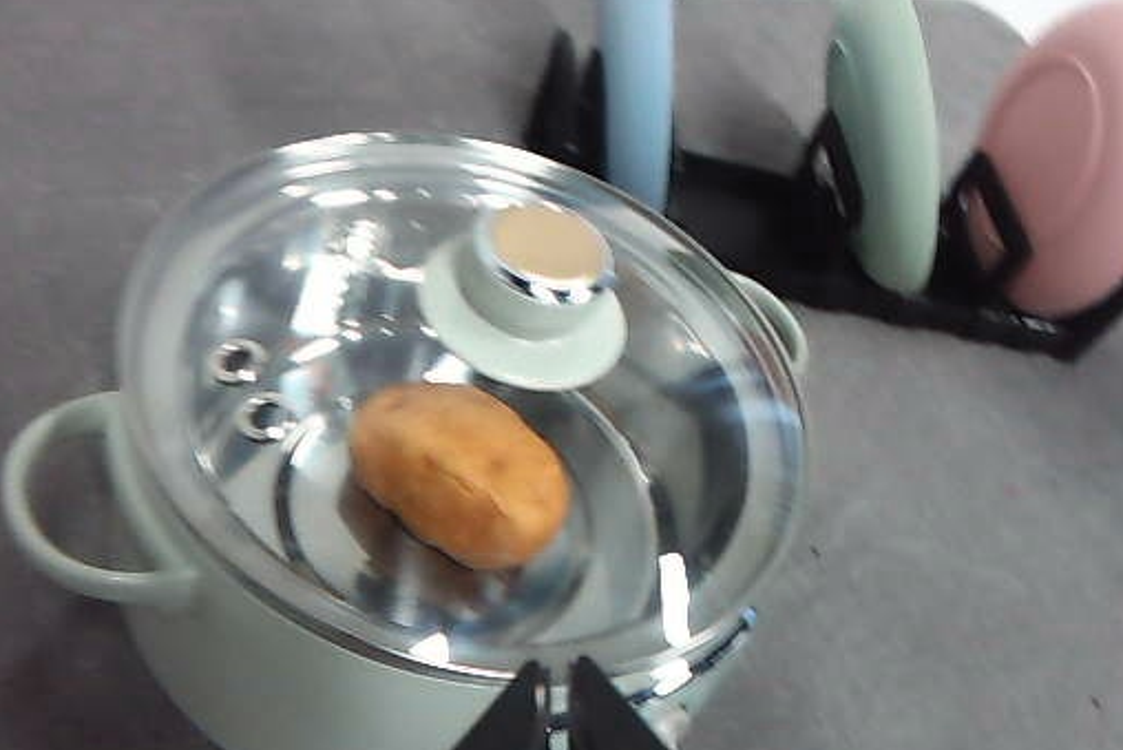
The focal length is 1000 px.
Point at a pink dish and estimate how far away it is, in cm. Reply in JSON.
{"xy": [1086, 131], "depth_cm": 59.2}
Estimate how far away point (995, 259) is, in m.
0.674
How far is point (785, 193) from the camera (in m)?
0.721
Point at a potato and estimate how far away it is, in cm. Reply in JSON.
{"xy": [471, 481], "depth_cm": 37.2}
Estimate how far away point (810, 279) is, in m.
0.653
